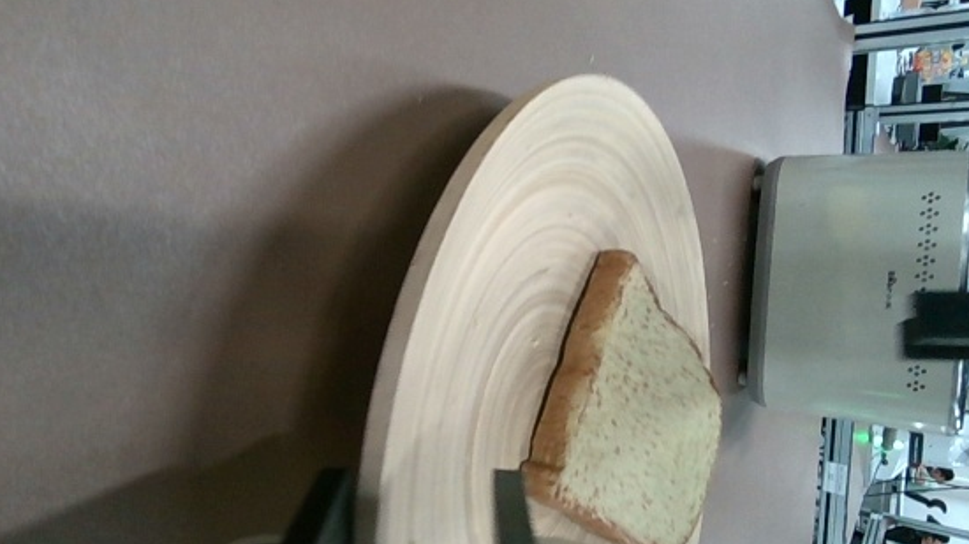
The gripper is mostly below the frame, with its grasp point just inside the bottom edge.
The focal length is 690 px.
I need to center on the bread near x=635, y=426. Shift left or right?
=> right
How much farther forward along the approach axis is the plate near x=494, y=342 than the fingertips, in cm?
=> 8.0
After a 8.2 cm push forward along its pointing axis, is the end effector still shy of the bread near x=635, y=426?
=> Yes
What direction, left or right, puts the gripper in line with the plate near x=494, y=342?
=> right
